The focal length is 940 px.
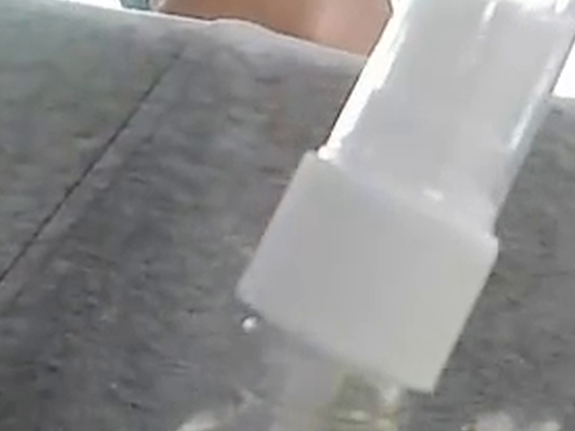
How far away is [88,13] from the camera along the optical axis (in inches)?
9.60

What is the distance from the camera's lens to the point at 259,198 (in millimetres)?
261

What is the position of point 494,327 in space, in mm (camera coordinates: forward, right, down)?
(281, 61, 33)

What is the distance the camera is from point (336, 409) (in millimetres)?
102

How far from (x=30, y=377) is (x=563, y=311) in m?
0.158

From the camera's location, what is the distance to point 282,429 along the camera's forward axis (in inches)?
4.00

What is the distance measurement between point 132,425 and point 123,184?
0.230ft

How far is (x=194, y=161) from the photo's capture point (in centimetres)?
25.6

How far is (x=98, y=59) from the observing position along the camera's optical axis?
0.245 meters

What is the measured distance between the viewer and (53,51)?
242 millimetres

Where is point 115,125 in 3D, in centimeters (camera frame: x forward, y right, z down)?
(25.0, -4.6, -2.4)

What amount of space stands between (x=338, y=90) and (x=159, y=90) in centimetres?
4.9

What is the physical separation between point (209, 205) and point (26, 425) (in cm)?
8.2

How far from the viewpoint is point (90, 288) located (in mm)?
259

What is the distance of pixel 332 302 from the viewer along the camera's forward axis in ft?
0.330

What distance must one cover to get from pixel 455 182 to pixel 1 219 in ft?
0.574

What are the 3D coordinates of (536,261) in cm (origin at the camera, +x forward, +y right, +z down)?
(28.0, 7.3, 1.4)
